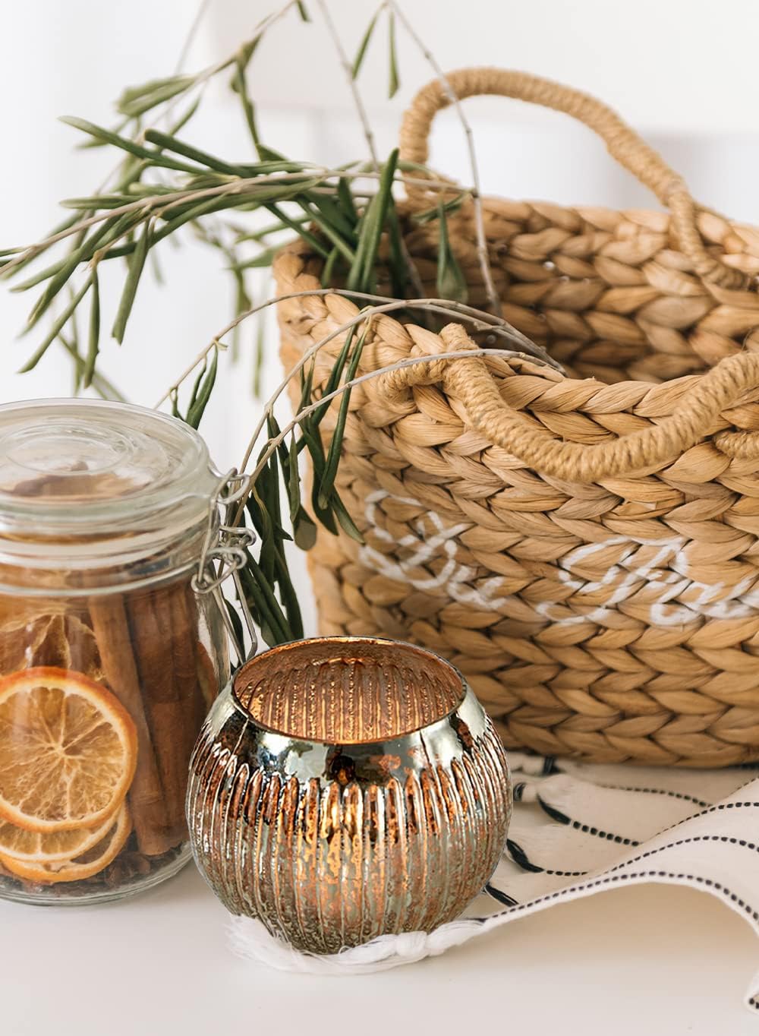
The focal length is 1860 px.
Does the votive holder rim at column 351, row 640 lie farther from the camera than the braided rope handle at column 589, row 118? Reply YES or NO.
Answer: NO
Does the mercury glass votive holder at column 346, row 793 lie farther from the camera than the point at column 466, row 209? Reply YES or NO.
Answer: NO
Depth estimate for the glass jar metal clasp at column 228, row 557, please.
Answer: 61.9cm
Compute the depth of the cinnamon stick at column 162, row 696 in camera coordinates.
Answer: 59.8cm
